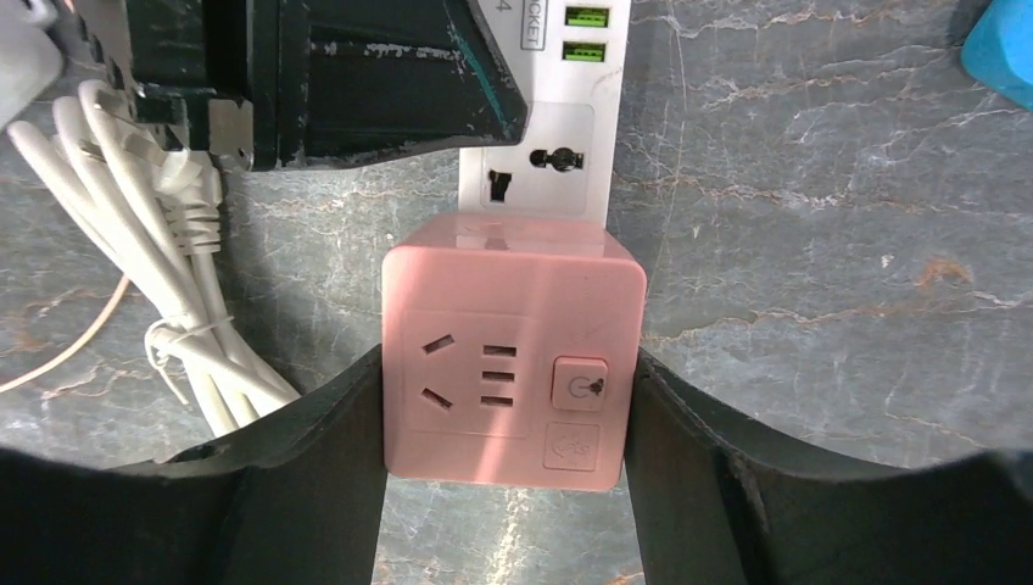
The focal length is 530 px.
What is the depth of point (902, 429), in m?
0.220
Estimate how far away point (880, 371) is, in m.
0.213
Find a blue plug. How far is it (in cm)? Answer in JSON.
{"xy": [999, 43], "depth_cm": 15.6}
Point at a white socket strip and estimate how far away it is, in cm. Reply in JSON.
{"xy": [540, 177], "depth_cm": 16.8}
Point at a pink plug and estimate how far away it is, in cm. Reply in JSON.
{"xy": [514, 291], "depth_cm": 11.7}
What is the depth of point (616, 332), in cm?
11.9
